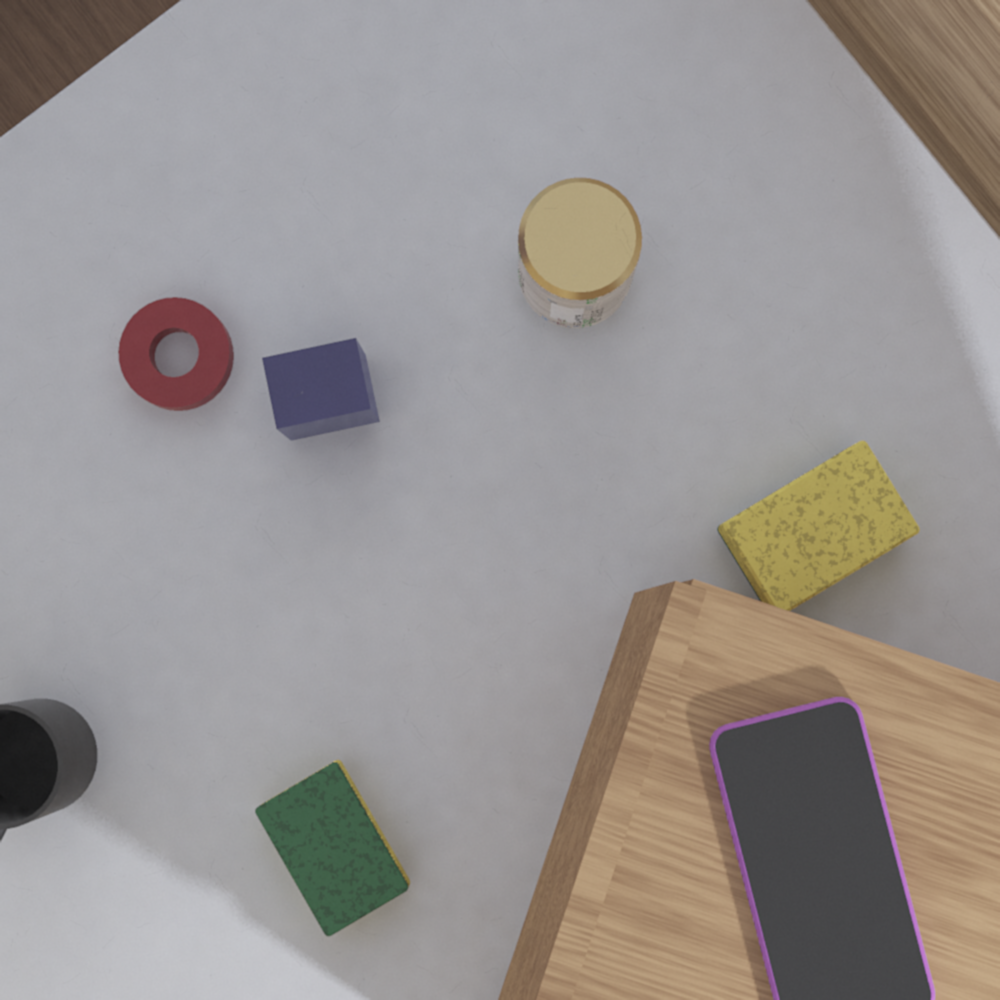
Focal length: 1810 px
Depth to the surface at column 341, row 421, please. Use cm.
113.7

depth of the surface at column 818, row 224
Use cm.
118.5

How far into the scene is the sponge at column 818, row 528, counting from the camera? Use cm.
113.0

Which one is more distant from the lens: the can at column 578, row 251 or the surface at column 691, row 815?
can at column 578, row 251

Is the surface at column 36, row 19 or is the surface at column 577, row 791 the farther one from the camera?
surface at column 36, row 19

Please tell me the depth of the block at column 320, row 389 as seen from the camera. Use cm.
111.0

